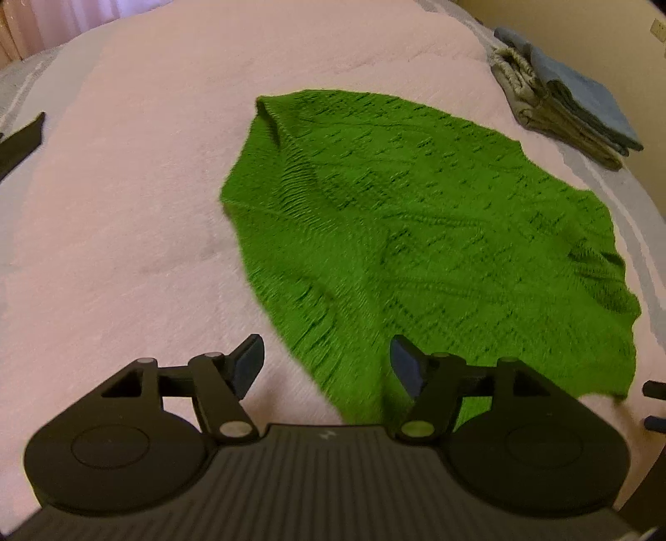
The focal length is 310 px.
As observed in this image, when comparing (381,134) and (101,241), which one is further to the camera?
(381,134)

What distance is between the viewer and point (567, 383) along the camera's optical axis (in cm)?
21.6

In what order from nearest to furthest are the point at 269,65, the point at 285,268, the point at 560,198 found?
the point at 285,268 < the point at 560,198 < the point at 269,65

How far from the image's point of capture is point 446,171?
1.027 feet

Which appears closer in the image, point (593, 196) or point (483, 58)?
point (593, 196)

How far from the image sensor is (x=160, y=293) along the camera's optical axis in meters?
0.235

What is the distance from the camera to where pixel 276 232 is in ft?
0.851

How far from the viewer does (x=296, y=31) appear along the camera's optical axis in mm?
443

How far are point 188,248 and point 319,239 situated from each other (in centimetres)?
11.6

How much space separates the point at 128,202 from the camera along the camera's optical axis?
0.894 ft

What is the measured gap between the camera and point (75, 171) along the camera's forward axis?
0.291m

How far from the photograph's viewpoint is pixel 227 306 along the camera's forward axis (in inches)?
9.31

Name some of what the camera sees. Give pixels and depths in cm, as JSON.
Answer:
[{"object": "bed", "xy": [125, 208], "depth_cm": 26.9}, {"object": "green knitted sweater", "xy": [425, 241], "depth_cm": 26.3}]

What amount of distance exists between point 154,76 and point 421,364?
55.7cm

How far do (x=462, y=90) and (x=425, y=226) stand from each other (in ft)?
1.004

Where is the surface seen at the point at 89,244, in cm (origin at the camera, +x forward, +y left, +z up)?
(24.9, 24.7, 2.9)

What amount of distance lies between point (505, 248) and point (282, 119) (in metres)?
0.267

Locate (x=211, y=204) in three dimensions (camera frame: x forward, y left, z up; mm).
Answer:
(276, 113, 64)
